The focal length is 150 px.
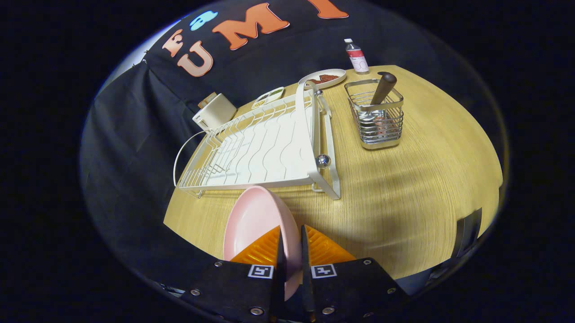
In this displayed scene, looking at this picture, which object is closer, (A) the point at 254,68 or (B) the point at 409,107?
(B) the point at 409,107

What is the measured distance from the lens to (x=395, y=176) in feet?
0.558

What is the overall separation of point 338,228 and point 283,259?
11.9 centimetres

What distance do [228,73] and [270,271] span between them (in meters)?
0.916

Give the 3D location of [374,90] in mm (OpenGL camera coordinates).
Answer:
(220, 235, -297)

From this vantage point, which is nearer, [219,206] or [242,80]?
[219,206]

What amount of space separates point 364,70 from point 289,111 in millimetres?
342

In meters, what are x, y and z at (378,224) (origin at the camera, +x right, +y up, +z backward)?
(0.110, -0.084, -0.153)

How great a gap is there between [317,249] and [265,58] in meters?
0.805

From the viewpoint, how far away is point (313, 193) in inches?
8.88

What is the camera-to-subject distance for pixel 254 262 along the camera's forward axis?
76 mm

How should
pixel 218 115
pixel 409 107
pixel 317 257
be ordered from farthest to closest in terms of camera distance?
pixel 218 115
pixel 409 107
pixel 317 257

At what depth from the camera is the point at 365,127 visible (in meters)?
0.178

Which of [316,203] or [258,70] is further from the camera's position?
[258,70]

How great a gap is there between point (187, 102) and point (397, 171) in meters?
1.225

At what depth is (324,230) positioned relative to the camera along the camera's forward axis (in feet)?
0.607

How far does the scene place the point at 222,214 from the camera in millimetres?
287

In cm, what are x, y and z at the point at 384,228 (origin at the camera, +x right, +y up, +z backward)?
(11.8, -8.9, -14.4)

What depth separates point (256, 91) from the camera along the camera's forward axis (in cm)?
69.6

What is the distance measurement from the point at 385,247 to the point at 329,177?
0.489 ft

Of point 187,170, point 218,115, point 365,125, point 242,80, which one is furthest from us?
point 242,80

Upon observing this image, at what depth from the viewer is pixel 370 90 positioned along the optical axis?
1.001ft

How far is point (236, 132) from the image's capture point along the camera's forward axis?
47.8 centimetres
